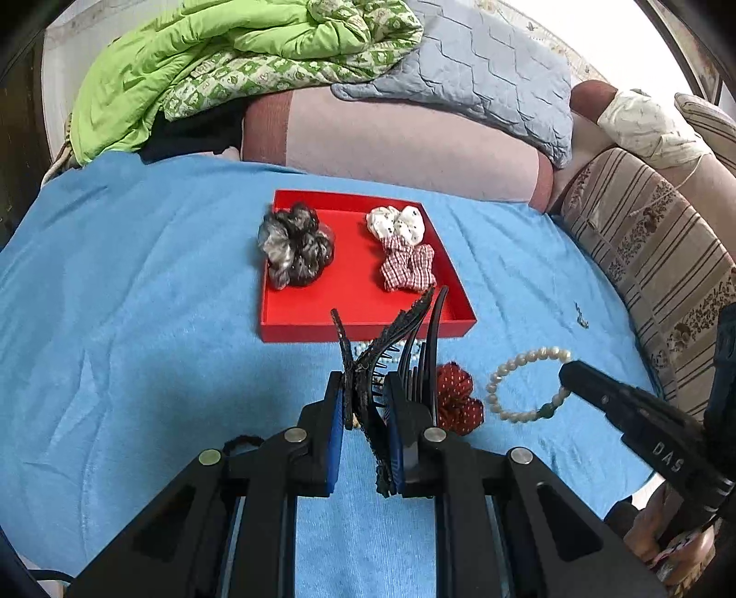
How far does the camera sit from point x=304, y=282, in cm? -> 31.5 cm
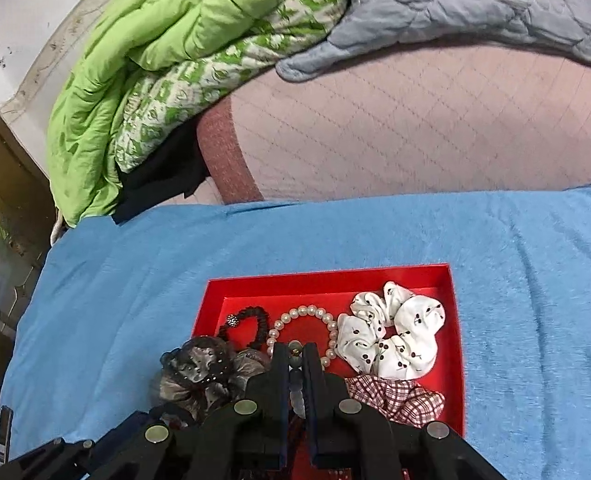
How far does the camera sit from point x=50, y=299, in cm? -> 42.9 cm
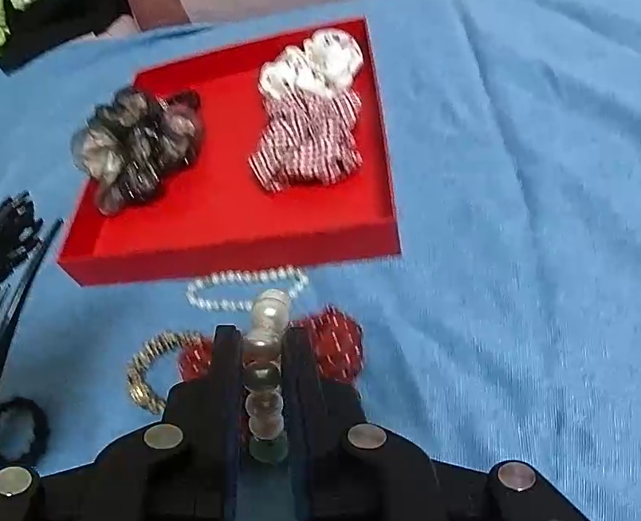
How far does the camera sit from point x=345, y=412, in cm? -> 9.4 cm
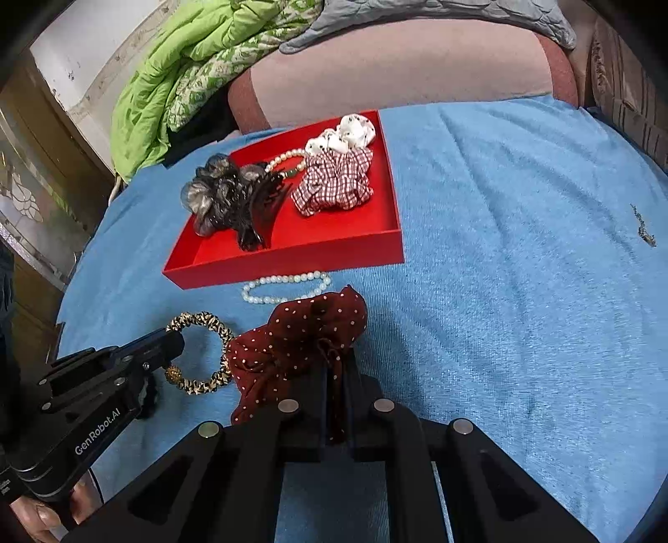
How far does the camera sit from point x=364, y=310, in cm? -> 12.1 cm
